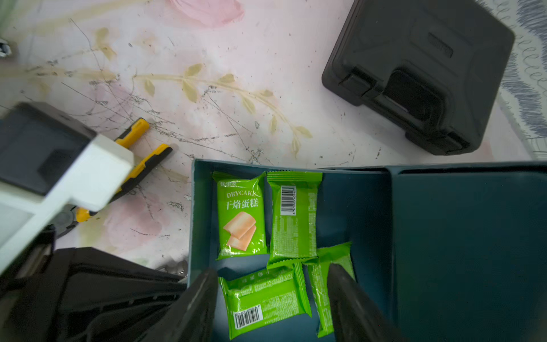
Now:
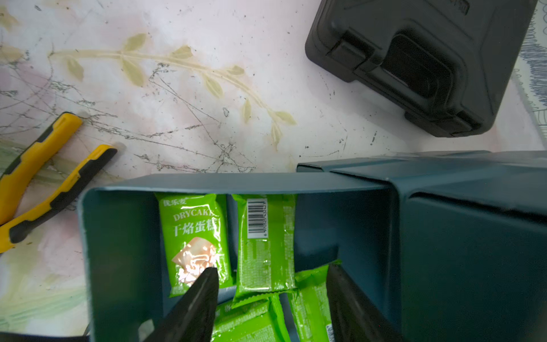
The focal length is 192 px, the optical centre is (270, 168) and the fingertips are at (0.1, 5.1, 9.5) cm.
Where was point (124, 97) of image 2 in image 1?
[181, 109]
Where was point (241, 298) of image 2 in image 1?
[274, 262]
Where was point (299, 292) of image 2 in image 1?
[319, 264]
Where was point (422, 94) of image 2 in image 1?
[419, 118]
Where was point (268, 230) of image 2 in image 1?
[296, 210]
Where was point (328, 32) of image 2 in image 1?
[341, 67]
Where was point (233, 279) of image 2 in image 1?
[267, 249]
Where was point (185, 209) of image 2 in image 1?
[235, 189]
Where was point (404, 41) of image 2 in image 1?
[401, 75]
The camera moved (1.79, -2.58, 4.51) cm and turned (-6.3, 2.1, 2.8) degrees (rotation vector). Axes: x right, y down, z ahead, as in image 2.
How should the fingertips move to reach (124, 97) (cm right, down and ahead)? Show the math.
Same point in image 1: (181, 109)
Lens distortion: small
With the camera's turn undone = (181, 109) rotated by (6.3, -2.1, -2.8) degrees = (165, 89)
Shift in x = 165 - 124 = 41 px
Pixels from centre = 165 - 270 = -105 px
Depth = (focal length * move right - pixels from centre * move ahead) / shift = (192 * 1.79 - (-105) * 4.51) / 41 = (343.68 - (-473.55)) / 41 = 817.23 / 41 = 19.9 cm
Right of the camera ≈ -15.2 cm
Down from the camera ≈ -6.9 cm
Offset = (right, down, depth) - fingertips = (-15.2, -6.9, 19.9) - (0.1, 5.1, 9.5) = (-15.3, -12.0, 10.4) cm
Between the fingers? no
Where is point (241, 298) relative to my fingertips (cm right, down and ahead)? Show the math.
Same point in image 1: (274, 262)
Lens distortion: small
With the camera's turn undone = (274, 262) rotated by (6.3, -2.1, -2.8) degrees = (271, 237)
Shift in y = 237 - 298 = -61 px
Pixels from centre = 237 - 168 = 69 px
Depth = (focal length * move down - pixels from centre * move ahead) / shift = (192 * (-2.58) - 69 * 4.51) / (-61) = (-495.36 - 311.19) / (-61) = -806.55 / (-61) = 13.2 cm
Right of the camera ≈ -2.0 cm
Down from the camera ≈ 8.4 cm
Offset = (right, down, depth) - fingertips = (-2.0, 8.4, 13.2) - (0.1, 5.1, 9.5) = (-2.1, 3.3, 3.7) cm
Between the fingers? no
